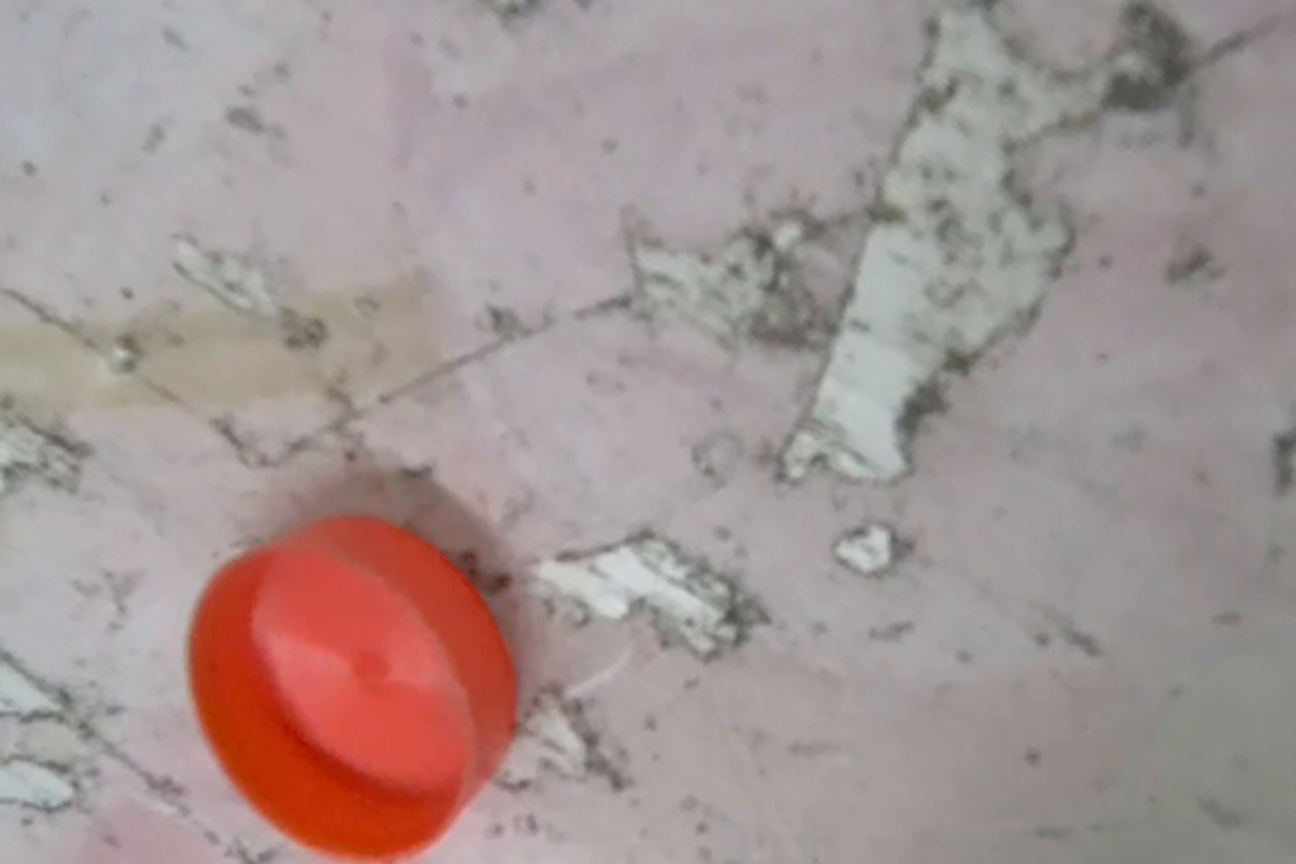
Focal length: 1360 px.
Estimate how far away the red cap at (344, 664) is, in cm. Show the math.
True size ~ 2.6 cm
Edges: (281, 539), (432, 840)
Size in pixels = sqrt((432 - 281)**2 + (840 - 539)**2) = 337 px
Depth = focal length * true size / size in pixels = 1360 * 2.6 / 337 = 10.5 cm
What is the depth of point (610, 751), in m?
0.11
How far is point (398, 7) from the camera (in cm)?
9.7
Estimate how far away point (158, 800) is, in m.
0.13
